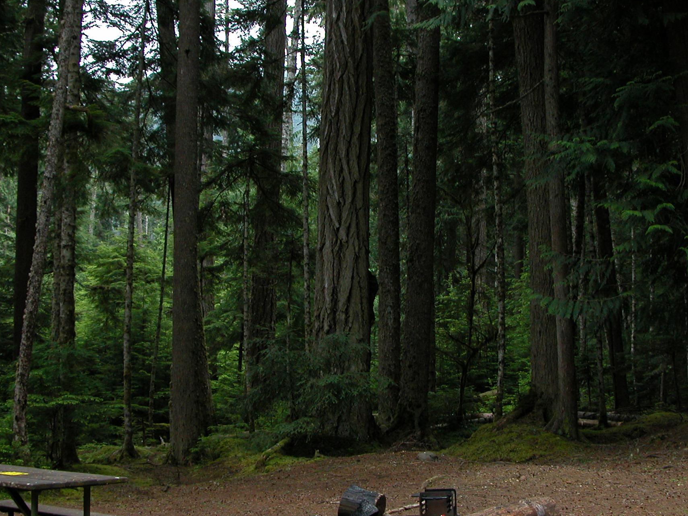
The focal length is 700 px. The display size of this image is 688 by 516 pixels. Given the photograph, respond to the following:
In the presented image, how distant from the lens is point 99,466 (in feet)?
40.7

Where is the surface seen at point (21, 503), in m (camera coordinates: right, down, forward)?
(-2.61, 1.99, 5.59)

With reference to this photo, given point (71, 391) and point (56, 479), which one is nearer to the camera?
point (56, 479)

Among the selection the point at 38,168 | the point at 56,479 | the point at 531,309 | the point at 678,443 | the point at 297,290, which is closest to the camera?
the point at 56,479

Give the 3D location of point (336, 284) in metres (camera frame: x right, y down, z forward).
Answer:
(-0.14, 0.51, 13.51)

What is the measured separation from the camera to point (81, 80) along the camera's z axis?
1458 cm

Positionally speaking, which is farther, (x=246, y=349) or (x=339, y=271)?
(x=246, y=349)

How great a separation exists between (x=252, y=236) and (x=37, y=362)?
8476 mm

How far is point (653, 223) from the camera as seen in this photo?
1062 centimetres

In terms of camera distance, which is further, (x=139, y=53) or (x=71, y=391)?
(x=139, y=53)

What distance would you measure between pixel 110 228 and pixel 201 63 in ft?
108

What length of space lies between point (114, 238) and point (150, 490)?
21001 mm

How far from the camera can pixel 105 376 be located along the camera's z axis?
18651 mm

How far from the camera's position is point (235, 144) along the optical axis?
18954 millimetres

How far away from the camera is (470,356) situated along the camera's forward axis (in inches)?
662

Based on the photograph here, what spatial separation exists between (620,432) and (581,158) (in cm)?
558

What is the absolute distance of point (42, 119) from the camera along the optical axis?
12112mm

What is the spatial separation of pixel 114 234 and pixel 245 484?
86.5 feet

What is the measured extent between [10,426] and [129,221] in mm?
5735

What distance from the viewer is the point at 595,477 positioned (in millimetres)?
9130

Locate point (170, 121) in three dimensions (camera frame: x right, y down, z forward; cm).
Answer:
(-432, -340, 1720)

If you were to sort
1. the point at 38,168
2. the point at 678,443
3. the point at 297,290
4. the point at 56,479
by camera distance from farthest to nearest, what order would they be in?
the point at 297,290
the point at 38,168
the point at 678,443
the point at 56,479

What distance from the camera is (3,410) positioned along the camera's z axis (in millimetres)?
13983
